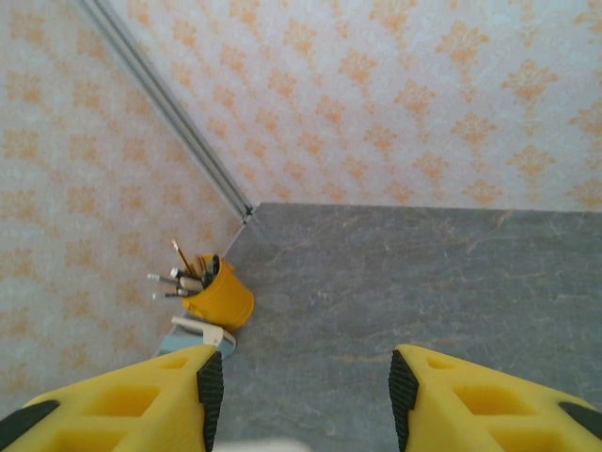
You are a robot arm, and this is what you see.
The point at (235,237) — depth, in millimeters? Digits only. 870
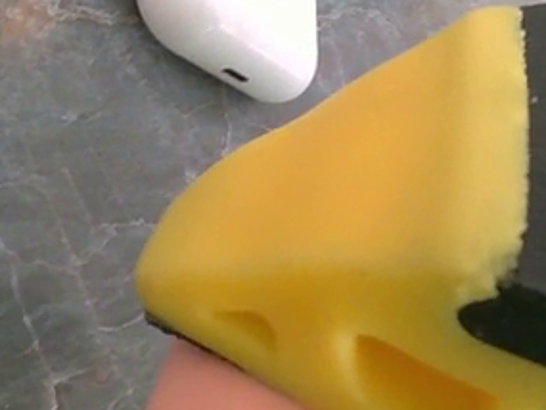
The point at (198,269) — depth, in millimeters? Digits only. 64
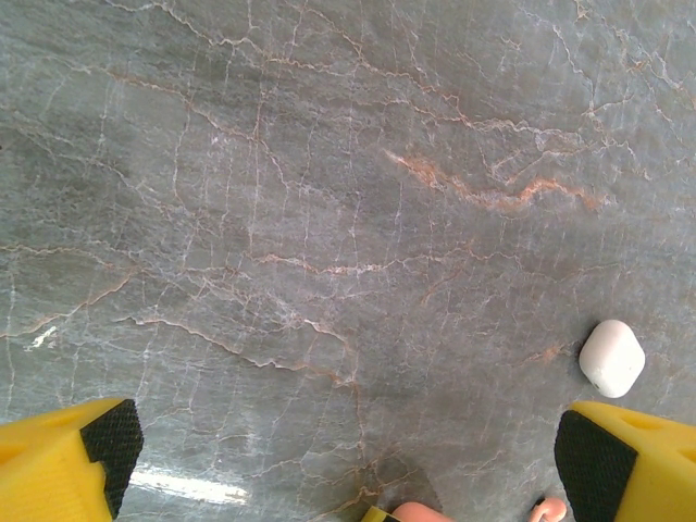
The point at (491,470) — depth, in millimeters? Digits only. 273
